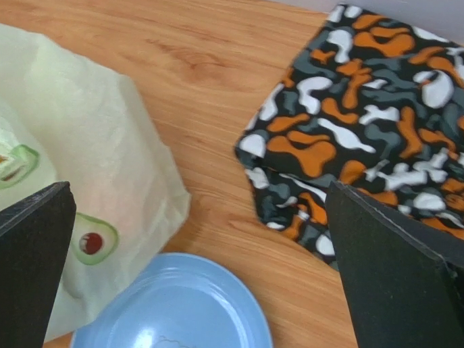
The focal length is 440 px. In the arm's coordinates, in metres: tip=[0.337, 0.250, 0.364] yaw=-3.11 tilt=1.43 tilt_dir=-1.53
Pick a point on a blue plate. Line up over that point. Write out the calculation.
Blue plate: at (177, 337)
Spot straight below the gripper: (236, 338)
Error right in the image ~ -0.061 m
Error up in the image ~ 0.002 m
Image right, in the arm's axes = (cos(yaw), sin(yaw)) = (cos(-3.11), sin(-3.11)) = (-1.000, -0.032)
Image up, in the arm's axes = (-sin(yaw), cos(yaw)) = (0.032, -1.000)
Move = error right * image right + error up * image up = -0.061 * (-1.000, -0.032) + 0.002 * (0.032, -1.000) = (0.061, 0.000) m
New position = tip + move = (0.337, 0.250) + (0.061, 0.000) = (0.398, 0.250) m
Length of the move = sqrt(0.061**2 + 0.000**2) = 0.061 m
Lined up to begin with (within 0.02 m)? 0.061 >= 0.02, so no
